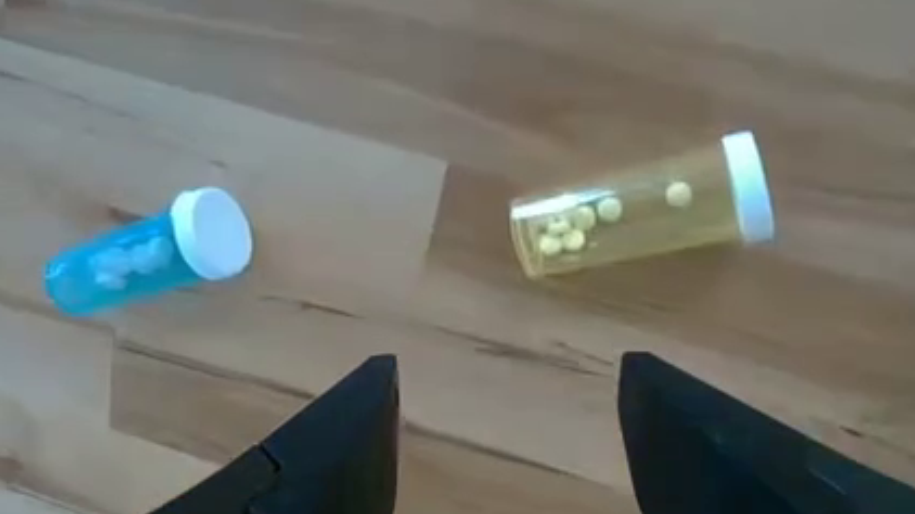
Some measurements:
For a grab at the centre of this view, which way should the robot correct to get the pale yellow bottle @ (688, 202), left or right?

Right.

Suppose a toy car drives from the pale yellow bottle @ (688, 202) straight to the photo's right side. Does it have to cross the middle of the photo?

No.

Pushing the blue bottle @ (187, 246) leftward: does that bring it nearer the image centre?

No.

